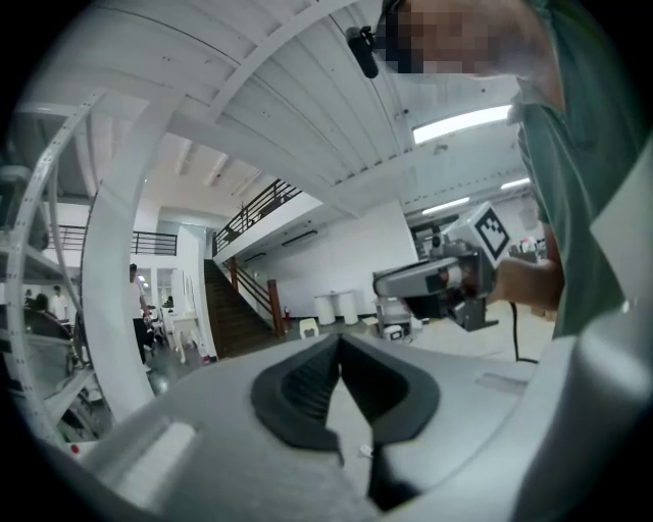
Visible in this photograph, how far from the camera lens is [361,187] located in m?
2.731

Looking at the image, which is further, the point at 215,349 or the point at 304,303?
the point at 304,303

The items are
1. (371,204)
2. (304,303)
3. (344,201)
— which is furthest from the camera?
(304,303)

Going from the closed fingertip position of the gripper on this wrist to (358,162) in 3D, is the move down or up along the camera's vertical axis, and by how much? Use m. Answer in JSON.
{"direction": "up", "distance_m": 1.596}

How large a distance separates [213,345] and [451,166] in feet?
18.519

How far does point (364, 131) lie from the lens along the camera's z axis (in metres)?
1.605

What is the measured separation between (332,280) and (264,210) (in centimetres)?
280.3

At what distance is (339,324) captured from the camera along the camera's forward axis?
3.634 meters

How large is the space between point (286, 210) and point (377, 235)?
2.208 meters

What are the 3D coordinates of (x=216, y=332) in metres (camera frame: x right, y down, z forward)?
(-2.054, 1.319, 2.207)

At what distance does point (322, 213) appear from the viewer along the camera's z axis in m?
3.802

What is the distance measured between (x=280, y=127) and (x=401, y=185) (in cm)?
264.5

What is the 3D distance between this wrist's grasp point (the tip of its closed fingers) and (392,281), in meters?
0.103

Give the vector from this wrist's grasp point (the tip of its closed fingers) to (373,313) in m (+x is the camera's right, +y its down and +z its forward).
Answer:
(1.023, 1.301, 3.513)

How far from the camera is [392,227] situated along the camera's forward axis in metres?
3.495

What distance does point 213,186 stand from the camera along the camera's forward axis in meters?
5.206

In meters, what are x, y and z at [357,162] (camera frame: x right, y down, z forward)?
(0.403, -1.539, 2.200)

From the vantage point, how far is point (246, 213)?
4.475m

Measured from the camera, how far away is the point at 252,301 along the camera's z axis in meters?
4.626

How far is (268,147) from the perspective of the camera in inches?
59.96

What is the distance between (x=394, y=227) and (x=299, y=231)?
8.819 ft

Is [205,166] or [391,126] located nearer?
[391,126]

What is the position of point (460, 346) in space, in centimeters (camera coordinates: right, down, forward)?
(196.2, 133.7, 175.7)

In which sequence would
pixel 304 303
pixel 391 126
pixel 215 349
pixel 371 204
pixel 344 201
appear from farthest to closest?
1. pixel 304 303
2. pixel 371 204
3. pixel 344 201
4. pixel 215 349
5. pixel 391 126

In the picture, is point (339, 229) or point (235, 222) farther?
point (235, 222)

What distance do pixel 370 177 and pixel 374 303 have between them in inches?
103.01

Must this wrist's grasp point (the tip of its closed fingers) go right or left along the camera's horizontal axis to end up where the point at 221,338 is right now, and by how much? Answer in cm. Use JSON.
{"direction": "left", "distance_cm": 222.2}
